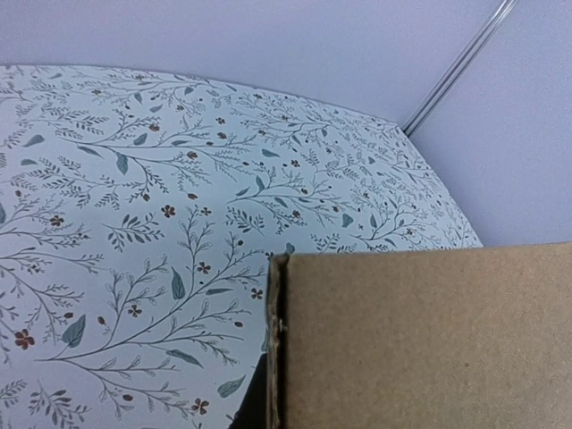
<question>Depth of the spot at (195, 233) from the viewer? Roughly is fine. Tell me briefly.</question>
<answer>Approximately 330 millimetres.</answer>
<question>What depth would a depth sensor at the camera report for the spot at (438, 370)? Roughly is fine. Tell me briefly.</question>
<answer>About 51 millimetres.</answer>
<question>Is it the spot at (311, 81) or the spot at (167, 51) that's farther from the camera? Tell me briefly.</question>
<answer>Farther: the spot at (311, 81)</answer>
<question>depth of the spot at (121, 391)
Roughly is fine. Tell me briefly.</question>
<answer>Roughly 197 millimetres.</answer>
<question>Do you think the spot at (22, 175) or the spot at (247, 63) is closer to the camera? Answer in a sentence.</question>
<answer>That would be the spot at (22, 175).</answer>
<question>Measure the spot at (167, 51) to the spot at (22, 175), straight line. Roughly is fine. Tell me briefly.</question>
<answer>approx 342 millimetres</answer>
